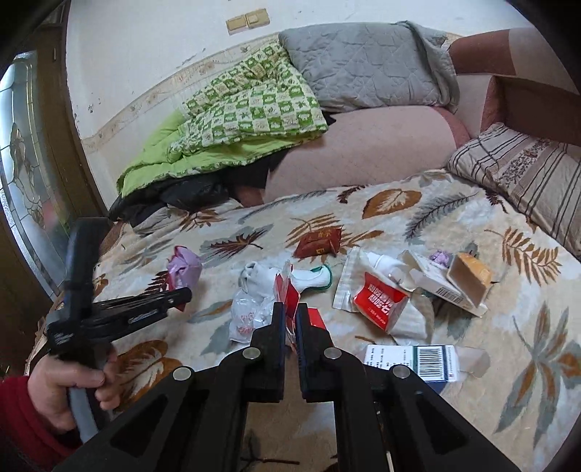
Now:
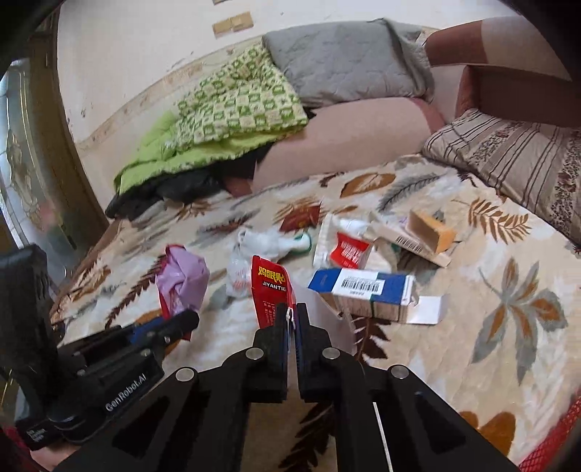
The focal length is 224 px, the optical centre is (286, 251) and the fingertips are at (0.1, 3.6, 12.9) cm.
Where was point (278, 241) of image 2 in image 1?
[292, 274]
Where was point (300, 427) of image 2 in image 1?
out of view
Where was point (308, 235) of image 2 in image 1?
[327, 267]
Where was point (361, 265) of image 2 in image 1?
[392, 318]
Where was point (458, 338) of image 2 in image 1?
[486, 405]
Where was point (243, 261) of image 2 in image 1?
[250, 301]
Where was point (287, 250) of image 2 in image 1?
[303, 288]
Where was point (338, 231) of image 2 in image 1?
[366, 270]
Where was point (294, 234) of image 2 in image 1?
[310, 262]
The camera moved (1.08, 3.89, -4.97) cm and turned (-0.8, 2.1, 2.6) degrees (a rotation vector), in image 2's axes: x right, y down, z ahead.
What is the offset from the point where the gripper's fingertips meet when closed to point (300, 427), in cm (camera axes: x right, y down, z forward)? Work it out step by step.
Same point in image 1: out of view, so can't triangulate
Depth ≈ 13.6 cm
Right of the camera ≈ 1.1 cm
Down from the camera ≈ 13.8 cm
Offset = (right, down, depth) - fingertips = (1.1, 13.8, 13.6) - (0.1, 3.6, 12.9) = (1.0, 10.2, 0.7) cm
Would closing now pinch that exact spot? no
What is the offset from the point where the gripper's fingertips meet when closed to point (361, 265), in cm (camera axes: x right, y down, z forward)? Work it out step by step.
Same point in image 1: (392, 318)
Lens distortion: too large to triangulate
Depth ≈ 23.3 cm
Right of the camera ≈ 8.1 cm
Down from the camera ≈ 1.5 cm
Offset = (right, down, depth) - fingertips = (8.1, 1.5, 23.3) - (0.1, 3.6, 12.9) = (8.0, -2.1, 10.4) cm
Would closing now pinch that exact spot? no
